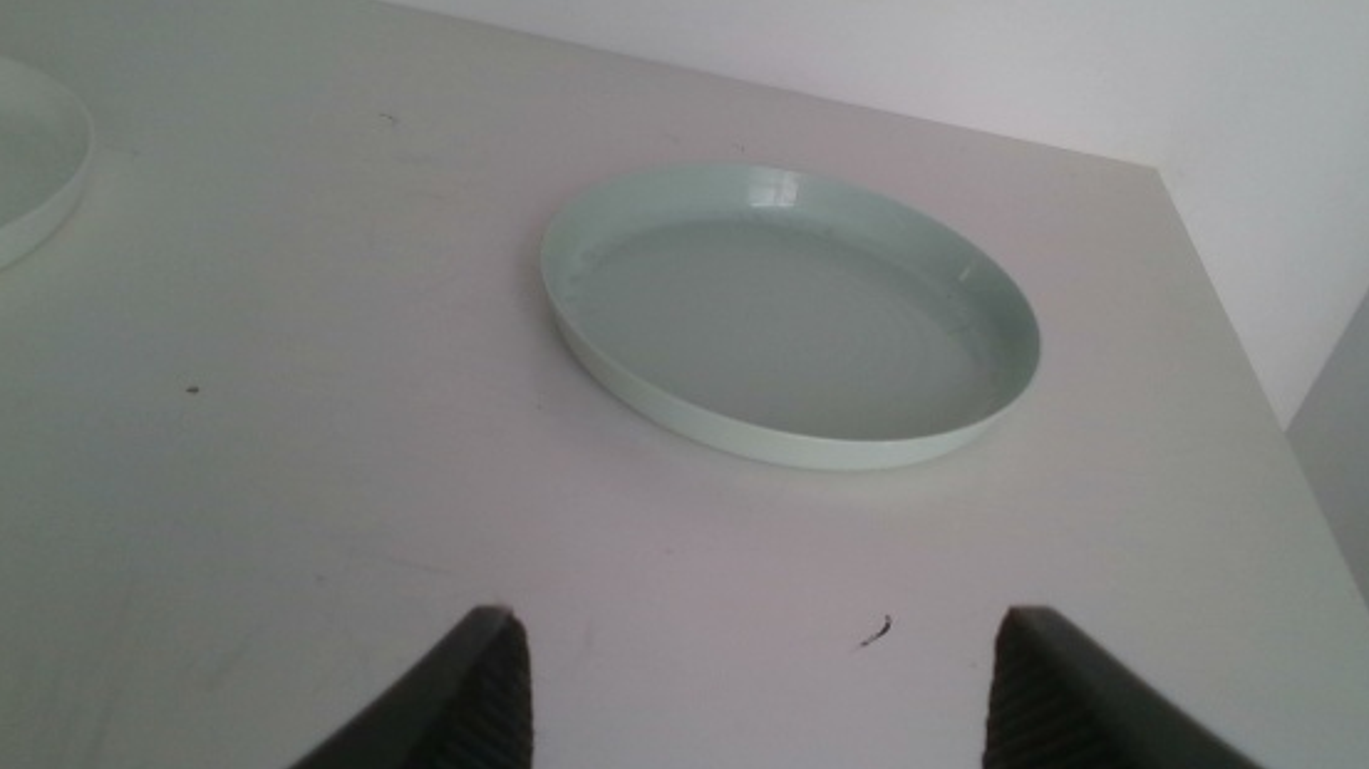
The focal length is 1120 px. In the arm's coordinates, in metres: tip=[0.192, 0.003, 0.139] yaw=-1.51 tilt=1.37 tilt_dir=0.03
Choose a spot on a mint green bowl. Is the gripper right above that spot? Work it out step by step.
Mint green bowl: pixel (787, 311)
Where the gripper would land: below the picture
Offset right in the picture ≈ 0.038 m
Offset up in the picture ≈ 0.296 m
Picture right, in the arm's axes = (cos(yaw), sin(yaw)) = (cos(-1.51), sin(-1.51)) = (0.061, -0.998)
Picture up, in the arm's axes = (-sin(yaw), cos(yaw)) = (0.998, 0.061)
Move = offset right * picture right + offset up * picture up = 0.038 * (0.061, -0.998) + 0.296 * (0.998, 0.061) = (0.298, -0.020) m
Goal = tip + move = (0.192, 0.003) + (0.298, -0.020) = (0.490, -0.017) m
Length of the move = sqrt(0.298^2 + (-0.020)^2) = 0.299 m
Lined up (within 0.02 m)? 0.299 >= 0.02, so no
